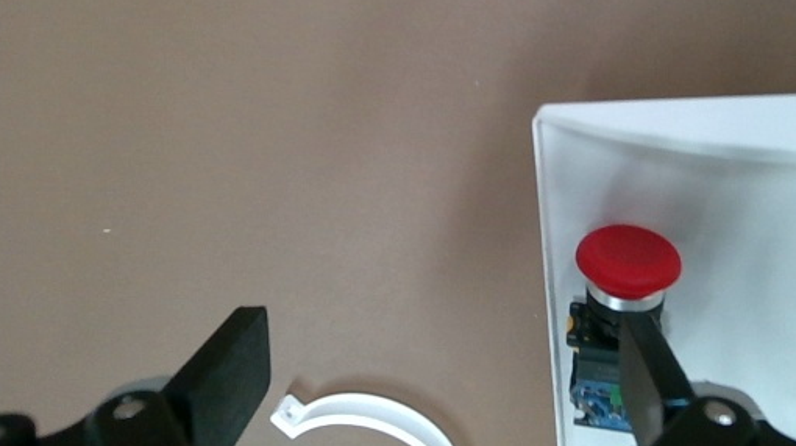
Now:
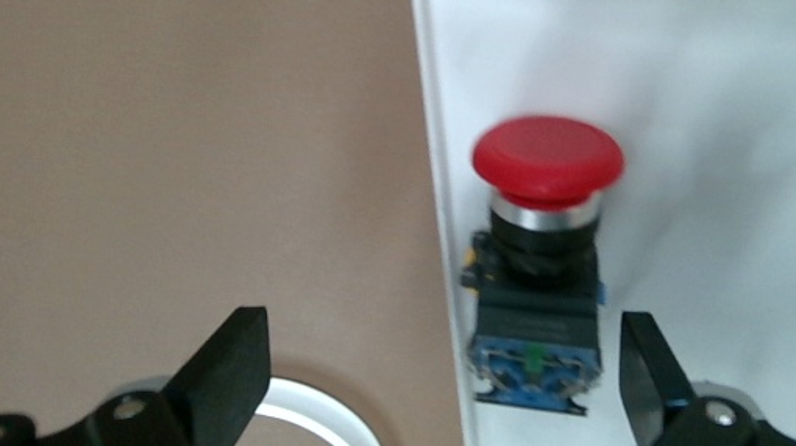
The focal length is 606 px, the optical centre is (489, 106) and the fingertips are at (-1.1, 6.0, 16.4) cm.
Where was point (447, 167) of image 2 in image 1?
[552, 258]
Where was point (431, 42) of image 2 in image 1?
[547, 175]
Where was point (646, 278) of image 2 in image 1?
[693, 338]
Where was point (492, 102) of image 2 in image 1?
[587, 215]
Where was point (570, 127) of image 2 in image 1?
[644, 236]
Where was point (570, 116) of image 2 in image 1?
[640, 224]
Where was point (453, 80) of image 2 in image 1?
[560, 201]
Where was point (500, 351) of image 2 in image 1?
[592, 390]
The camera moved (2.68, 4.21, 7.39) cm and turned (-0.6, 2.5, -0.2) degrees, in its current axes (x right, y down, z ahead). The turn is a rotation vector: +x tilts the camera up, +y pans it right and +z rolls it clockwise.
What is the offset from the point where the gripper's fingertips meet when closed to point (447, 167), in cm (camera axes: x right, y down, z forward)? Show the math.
Same point in image 1: (552, 258)
Lens distortion: small
Corrected for the turn = (552, 258) rotated by (0.6, -2.5, 0.2) degrees = (525, 251)
Shift in y = 251 − 167 = 84 px
Pixels from centre = 251 − 106 = 145 px
Depth = (focal length × move down − pixels from centre × move ahead) ÷ shift = (606 × 4.21 − 145 × 7.39) ÷ 84 = (2551.26 − 1071.55) ÷ 84 = 1479.71 ÷ 84 = 17.6 cm
Right of the camera = (x − centre x) × depth ÷ focal length = (447 − 489) × 17.6 ÷ 606 = -1.2 cm
Down from the camera = (y − centre y) × depth ÷ focal length = (167 − 106) × 17.6 ÷ 606 = 1.8 cm
From the fingertips = (right, down, depth) − fingertips = (-1.2, 1.8, 17.6) − (-1.1, 6.0, 16.4) = (-0.1, -4.2, 1.2) cm
Would the fingertips close on that exact spot? no
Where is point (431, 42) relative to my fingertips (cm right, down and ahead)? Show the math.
Same point in image 1: (547, 175)
Lens distortion: small
Corrected for the turn = (547, 175) rotated by (0.6, -2.5, 0.2) degrees = (520, 169)
Shift in y = 169 − 42 = 127 px
Pixels from centre = 169 − 106 = 63 px
Depth = (focal length × move down − pixels from centre × move ahead) ÷ shift = (606 × 4.21 − 63 × 7.39) ÷ 127 = (2551.26 − 465.57) ÷ 127 = 2085.69 ÷ 127 = 16.4 cm
Right of the camera = (x − centre x) × depth ÷ focal length = (431 − 489) × 16.4 ÷ 606 = -1.6 cm
Down from the camera = (y − centre y) × depth ÷ focal length = (42 − 106) × 16.4 ÷ 606 = -1.7 cm
From the fingertips = (right, down, depth) − fingertips = (-1.6, -1.7, 16.4) − (-1.1, 6.0, 16.4) = (-0.5, -7.7, 0.0) cm
Would the fingertips close on that exact spot? no
